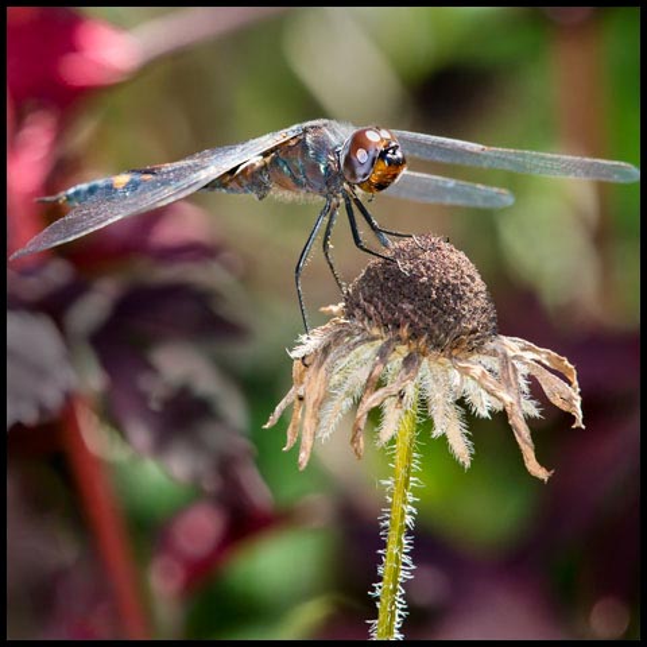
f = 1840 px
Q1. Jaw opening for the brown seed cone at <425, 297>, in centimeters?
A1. I'd say 1.4 cm.

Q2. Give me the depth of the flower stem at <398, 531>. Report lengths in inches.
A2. I'd say 6.7 in.

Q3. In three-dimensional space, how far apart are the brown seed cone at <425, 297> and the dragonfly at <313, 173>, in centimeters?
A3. Just about 3.4 cm.

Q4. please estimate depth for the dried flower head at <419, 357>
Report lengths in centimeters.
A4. About 18.3 cm.

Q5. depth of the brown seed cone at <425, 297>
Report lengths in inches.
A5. It's roughly 7.2 in from the lens.

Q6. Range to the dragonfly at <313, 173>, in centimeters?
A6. Close to 21.0 cm.

